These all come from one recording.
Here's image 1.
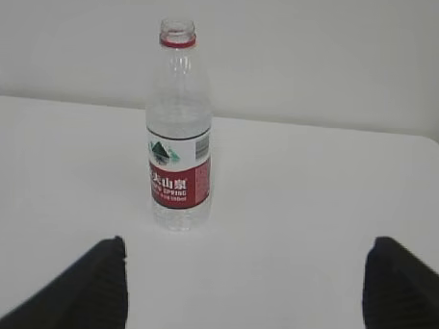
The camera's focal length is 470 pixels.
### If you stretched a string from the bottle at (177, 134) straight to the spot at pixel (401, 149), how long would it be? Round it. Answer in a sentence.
distance from the bottle at (177, 134) to the spot at pixel (401, 149) is roughly 37 cm

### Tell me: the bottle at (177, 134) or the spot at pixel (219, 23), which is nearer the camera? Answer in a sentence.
Comparing the bottle at (177, 134) and the spot at pixel (219, 23), the smaller distance from the camera belongs to the bottle at (177, 134).

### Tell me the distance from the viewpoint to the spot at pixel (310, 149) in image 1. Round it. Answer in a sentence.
The camera is separated from the spot at pixel (310, 149) in image 1 by 65 cm.

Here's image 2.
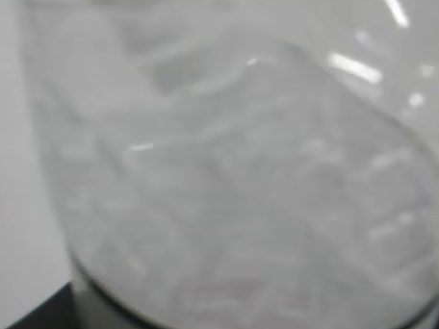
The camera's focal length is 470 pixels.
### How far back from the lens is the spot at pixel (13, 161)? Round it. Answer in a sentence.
In this image, the depth of the spot at pixel (13, 161) is roughly 45 cm.

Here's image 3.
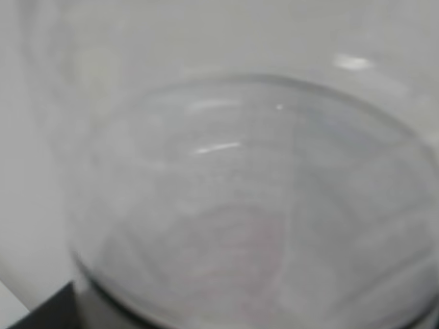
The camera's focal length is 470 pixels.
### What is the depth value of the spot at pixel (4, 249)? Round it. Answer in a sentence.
Looking through the camera, the spot at pixel (4, 249) is about 55 cm away.

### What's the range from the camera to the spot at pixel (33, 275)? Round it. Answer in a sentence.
The spot at pixel (33, 275) appears at a camera distance of 53 cm.

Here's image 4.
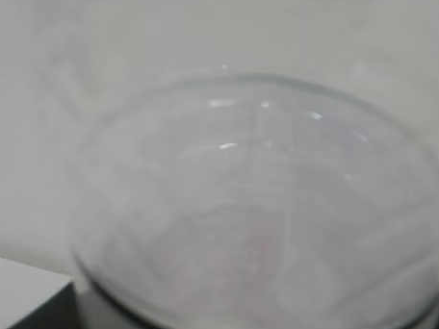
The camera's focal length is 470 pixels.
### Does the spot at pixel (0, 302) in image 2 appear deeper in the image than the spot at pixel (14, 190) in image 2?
no

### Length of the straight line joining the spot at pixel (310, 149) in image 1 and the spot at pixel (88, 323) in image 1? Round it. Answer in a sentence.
The spot at pixel (88, 323) in image 1 lies at a distance from the spot at pixel (310, 149) in image 1 of about 58 cm.

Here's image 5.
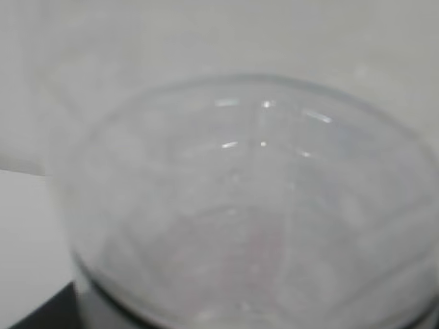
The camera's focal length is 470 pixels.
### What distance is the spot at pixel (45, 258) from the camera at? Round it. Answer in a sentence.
From where the picture was taken, the spot at pixel (45, 258) is about 33 cm away.

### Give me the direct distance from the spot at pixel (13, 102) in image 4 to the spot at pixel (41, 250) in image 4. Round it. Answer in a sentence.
Between the spot at pixel (13, 102) in image 4 and the spot at pixel (41, 250) in image 4, the distance is 16 cm.

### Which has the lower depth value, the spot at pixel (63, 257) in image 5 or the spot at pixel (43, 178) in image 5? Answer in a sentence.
Between the spot at pixel (63, 257) in image 5 and the spot at pixel (43, 178) in image 5, the one more in the foreground is the spot at pixel (63, 257) in image 5.

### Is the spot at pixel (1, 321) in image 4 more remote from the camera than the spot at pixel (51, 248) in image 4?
no

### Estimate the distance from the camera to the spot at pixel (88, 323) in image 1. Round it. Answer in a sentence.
Seen from the camera, the spot at pixel (88, 323) in image 1 lies at a depth of 9 cm.

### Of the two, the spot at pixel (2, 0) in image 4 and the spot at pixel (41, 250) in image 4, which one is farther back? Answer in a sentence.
Of the spot at pixel (2, 0) in image 4 and the spot at pixel (41, 250) in image 4, the one farther from the camera is the spot at pixel (41, 250) in image 4.

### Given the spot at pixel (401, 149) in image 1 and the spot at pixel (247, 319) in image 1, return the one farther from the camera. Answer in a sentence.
From the camera's viewpoint, the farther of the spot at pixel (401, 149) in image 1 and the spot at pixel (247, 319) in image 1 is the spot at pixel (401, 149) in image 1.

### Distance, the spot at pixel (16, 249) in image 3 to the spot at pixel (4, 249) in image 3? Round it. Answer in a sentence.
Measured in 3D, the distance from the spot at pixel (16, 249) in image 3 to the spot at pixel (4, 249) in image 3 is 2 cm.

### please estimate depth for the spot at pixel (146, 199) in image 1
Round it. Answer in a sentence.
The range from the camera to the spot at pixel (146, 199) in image 1 is 56 cm.

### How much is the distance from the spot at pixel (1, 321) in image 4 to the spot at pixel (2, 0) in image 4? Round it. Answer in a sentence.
The direct distance between the spot at pixel (1, 321) in image 4 and the spot at pixel (2, 0) in image 4 works out to 26 cm.

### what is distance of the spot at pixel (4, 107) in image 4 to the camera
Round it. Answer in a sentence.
The spot at pixel (4, 107) in image 4 appears at a camera distance of 43 cm.

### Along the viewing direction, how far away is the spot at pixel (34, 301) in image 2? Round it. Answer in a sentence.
The distance between the lens and the spot at pixel (34, 301) in image 2 is 39 cm.

